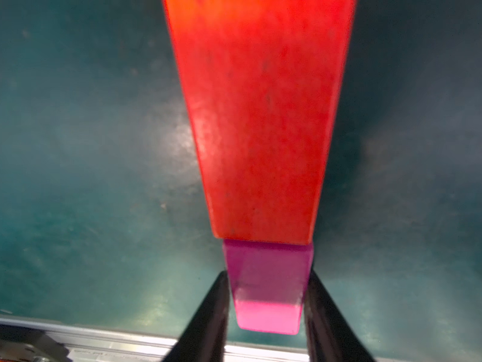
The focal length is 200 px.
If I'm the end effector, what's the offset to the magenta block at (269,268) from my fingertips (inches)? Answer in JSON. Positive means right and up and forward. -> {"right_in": 0.1, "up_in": 1.0, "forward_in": -0.4}
